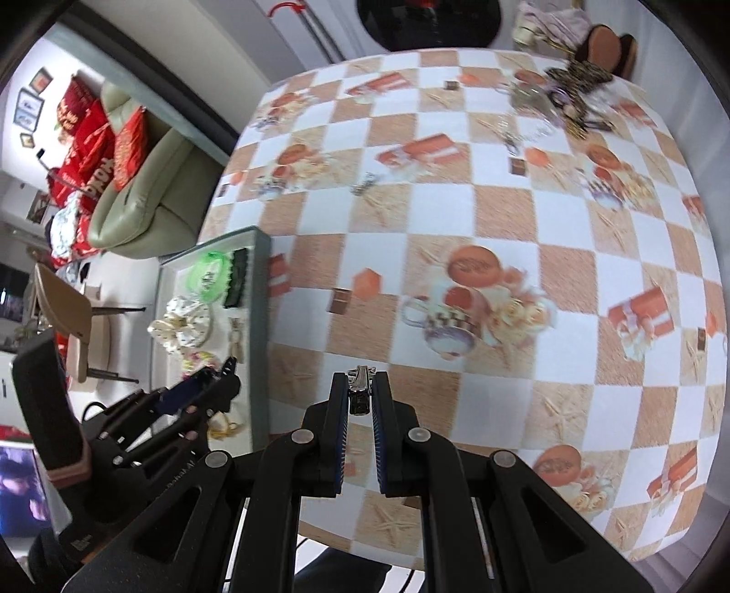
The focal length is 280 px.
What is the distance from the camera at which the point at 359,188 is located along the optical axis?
30.4cm

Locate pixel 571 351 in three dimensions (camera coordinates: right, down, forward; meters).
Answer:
(0.190, 0.035, 0.195)

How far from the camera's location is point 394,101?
31.8 cm

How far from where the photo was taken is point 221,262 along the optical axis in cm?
34.3

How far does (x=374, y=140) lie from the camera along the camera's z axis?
31.4 centimetres

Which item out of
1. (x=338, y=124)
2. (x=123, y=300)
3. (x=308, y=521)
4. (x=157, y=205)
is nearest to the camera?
(x=308, y=521)

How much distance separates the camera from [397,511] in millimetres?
216

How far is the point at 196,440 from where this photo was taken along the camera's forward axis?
0.122 m

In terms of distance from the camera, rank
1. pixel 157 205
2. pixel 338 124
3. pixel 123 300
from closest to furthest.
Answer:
pixel 338 124 < pixel 157 205 < pixel 123 300

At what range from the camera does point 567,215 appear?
216mm

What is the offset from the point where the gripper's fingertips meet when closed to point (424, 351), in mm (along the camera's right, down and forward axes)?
(58, -1, 114)

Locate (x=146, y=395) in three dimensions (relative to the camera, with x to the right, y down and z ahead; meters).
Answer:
(-0.158, 0.063, 0.160)

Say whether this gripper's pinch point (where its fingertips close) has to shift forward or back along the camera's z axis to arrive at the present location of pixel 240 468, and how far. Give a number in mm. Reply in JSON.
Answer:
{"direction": "back", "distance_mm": 68}

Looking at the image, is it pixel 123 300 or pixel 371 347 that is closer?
pixel 371 347

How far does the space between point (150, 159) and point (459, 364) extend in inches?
46.51

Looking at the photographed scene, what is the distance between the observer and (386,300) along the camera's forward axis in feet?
0.874

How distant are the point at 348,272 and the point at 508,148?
23.8 cm

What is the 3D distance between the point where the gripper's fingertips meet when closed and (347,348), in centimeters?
14.1

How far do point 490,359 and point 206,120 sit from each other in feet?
3.773

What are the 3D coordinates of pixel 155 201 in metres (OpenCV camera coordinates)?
(-0.720, -0.391, 0.755)

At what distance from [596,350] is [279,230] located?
0.373 meters

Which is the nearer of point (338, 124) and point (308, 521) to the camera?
point (308, 521)

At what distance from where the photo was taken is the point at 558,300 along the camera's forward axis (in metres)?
0.208

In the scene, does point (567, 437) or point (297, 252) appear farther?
point (297, 252)

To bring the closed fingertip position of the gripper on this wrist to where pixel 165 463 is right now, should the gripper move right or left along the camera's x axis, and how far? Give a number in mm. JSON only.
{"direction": "left", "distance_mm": 100}

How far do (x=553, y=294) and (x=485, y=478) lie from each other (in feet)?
0.720

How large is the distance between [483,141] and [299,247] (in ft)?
0.836
